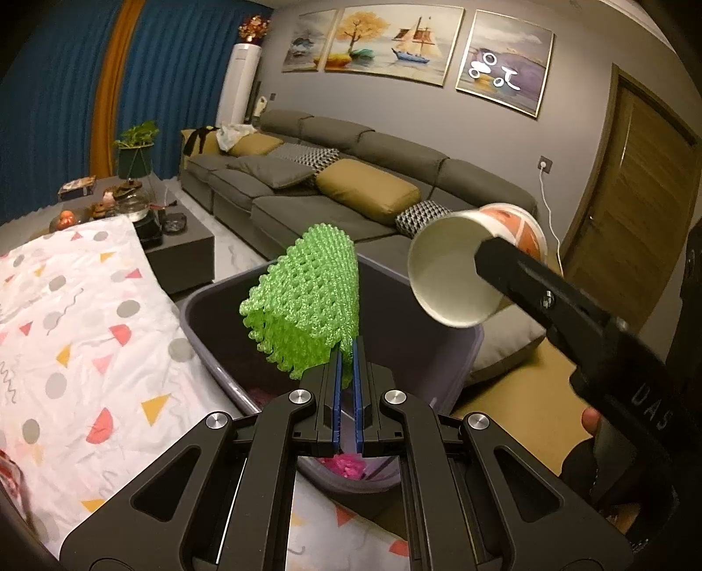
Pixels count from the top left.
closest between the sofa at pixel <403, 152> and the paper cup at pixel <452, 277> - the paper cup
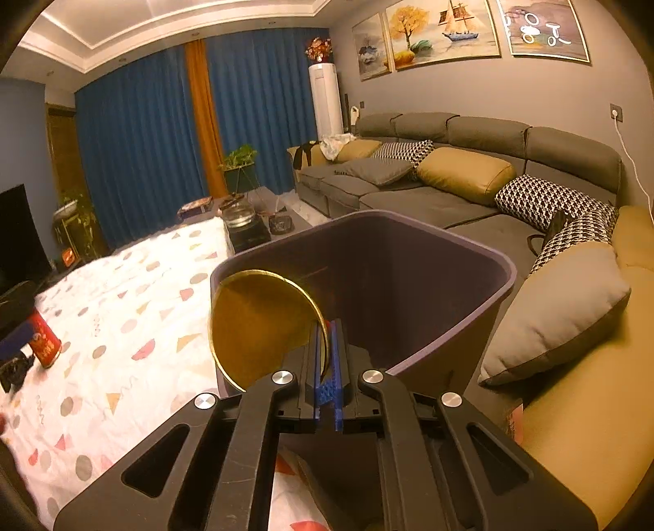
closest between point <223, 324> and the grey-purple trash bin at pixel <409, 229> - point <223, 324>
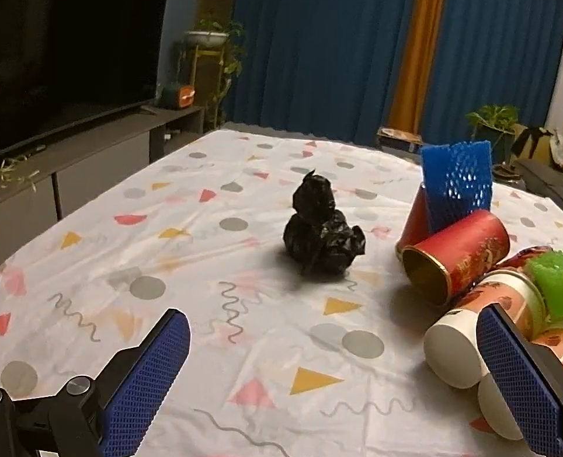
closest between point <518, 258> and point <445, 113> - point <518, 258>
